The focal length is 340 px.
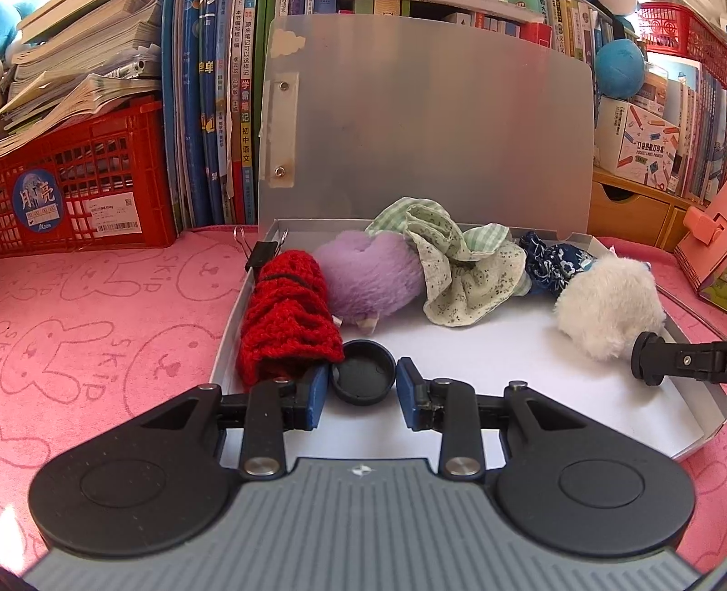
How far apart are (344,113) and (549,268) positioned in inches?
7.96

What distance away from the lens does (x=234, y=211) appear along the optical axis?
0.988 feet

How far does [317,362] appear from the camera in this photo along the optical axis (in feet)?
0.457

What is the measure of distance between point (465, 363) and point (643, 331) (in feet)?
0.435

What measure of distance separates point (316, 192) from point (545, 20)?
0.310 meters

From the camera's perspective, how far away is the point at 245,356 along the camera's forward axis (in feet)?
0.460

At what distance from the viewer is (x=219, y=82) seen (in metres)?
0.233

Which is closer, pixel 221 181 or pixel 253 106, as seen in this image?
pixel 253 106

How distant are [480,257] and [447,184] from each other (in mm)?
96

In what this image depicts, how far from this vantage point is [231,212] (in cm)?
30.1

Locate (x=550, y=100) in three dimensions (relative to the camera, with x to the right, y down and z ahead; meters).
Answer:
(0.177, -0.175, 0.251)

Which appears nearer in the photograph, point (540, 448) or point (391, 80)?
point (540, 448)

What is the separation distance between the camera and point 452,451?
6.6cm

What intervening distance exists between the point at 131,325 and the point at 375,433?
0.174m

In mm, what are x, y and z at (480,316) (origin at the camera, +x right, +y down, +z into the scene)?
(77, 20, 213)

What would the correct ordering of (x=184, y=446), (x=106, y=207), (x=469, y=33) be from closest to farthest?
(x=184, y=446) < (x=469, y=33) < (x=106, y=207)

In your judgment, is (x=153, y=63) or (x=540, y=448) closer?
(x=540, y=448)

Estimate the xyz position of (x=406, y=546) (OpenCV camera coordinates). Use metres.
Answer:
(0.007, 0.040, 0.040)

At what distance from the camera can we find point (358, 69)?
0.795 ft

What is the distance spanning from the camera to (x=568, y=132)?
0.853ft

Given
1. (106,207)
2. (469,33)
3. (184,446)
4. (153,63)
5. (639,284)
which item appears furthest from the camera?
(106,207)

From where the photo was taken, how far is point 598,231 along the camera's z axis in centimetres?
33.2

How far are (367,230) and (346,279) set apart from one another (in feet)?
0.202
